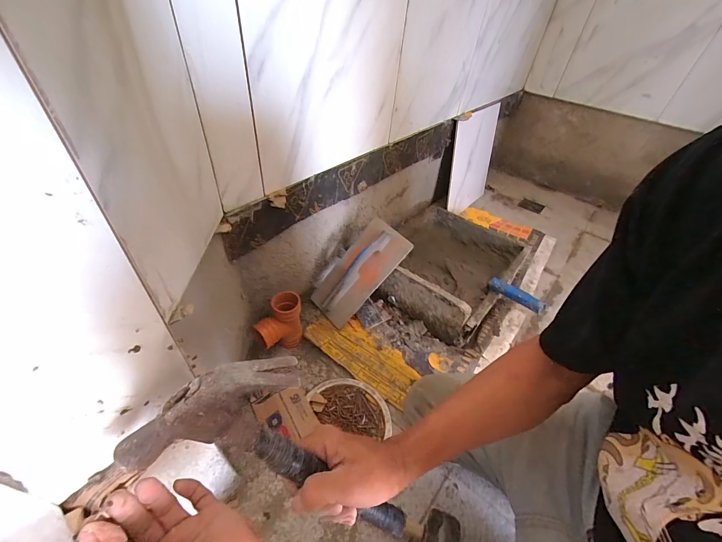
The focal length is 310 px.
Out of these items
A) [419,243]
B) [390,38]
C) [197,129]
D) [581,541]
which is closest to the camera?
[581,541]

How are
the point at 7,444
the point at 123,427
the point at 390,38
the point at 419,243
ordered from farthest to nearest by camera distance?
the point at 419,243 → the point at 390,38 → the point at 123,427 → the point at 7,444

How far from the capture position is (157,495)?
0.26 m

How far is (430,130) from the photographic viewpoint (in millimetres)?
963

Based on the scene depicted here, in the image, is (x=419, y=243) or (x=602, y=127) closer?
(x=419, y=243)

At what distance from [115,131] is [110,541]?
0.33m

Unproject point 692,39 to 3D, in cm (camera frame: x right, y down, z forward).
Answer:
(111.3, -77.6, 105.2)

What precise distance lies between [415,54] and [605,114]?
3.352 ft

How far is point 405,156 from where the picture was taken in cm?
93.4

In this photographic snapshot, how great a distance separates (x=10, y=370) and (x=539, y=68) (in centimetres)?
177.2

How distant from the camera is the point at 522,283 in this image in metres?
1.06

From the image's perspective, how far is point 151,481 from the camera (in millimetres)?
261

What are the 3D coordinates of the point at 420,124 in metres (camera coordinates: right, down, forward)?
(0.172, -0.422, 0.903)

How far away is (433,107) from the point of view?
3.006ft

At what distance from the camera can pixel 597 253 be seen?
3.948 ft

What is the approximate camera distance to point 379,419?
0.67m

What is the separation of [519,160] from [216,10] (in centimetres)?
147.2

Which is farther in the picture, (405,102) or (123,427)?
(405,102)

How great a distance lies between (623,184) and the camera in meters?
1.32

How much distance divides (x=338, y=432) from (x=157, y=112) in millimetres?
398

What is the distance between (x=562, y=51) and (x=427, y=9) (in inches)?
38.01

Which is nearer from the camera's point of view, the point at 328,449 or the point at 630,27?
the point at 328,449

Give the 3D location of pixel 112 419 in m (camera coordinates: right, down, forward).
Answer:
(-0.191, 0.114, 0.241)
